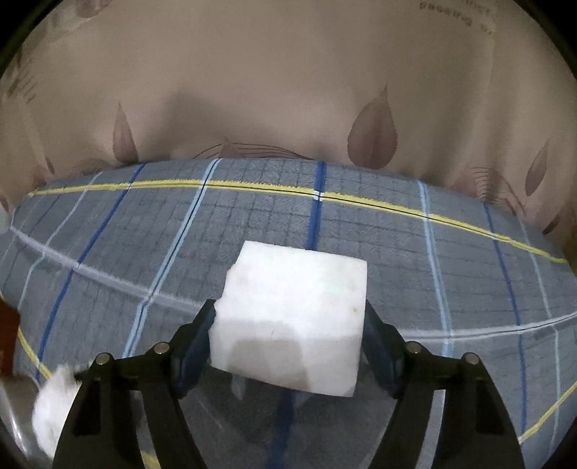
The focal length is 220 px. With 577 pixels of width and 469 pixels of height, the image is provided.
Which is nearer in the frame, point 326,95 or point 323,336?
point 323,336

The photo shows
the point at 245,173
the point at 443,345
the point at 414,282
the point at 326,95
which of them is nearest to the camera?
the point at 443,345

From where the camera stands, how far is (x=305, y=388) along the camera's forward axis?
0.075m

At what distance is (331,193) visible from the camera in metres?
0.189

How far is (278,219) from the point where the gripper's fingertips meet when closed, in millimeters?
72

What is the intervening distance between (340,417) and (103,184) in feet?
1.157

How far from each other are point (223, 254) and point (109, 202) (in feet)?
0.567

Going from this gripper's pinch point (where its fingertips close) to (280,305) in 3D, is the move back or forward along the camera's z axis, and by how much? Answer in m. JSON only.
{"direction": "back", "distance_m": 0.034}

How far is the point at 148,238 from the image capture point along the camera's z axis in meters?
0.163

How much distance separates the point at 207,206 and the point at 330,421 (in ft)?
0.602

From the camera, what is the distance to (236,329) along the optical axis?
0.089 metres

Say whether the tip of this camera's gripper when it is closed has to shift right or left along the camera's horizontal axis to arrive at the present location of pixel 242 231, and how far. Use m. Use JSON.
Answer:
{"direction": "left", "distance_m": 0.036}

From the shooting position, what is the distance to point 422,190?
19.5 centimetres

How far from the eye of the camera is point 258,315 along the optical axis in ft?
0.304

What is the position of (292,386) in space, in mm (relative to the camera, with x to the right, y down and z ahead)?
(2, 57, 76)

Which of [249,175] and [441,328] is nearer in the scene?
[441,328]

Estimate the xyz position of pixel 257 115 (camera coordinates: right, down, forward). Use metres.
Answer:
(-0.029, -0.123, 0.187)

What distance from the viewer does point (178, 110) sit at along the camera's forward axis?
0.180 meters

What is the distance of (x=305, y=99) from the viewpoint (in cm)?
17.1

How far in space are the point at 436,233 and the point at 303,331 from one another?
160mm

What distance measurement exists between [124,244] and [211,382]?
0.140 metres

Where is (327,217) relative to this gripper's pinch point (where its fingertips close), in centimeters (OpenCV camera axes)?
(3.2, -5.8, 4.7)

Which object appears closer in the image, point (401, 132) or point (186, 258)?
point (186, 258)

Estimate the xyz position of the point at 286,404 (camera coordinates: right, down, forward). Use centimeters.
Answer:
(-0.1, 8.5, 9.6)

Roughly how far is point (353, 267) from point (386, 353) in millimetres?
48

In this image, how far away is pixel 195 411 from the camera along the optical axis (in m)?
0.089

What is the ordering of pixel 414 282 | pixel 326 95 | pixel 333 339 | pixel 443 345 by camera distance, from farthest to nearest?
1. pixel 326 95
2. pixel 414 282
3. pixel 443 345
4. pixel 333 339
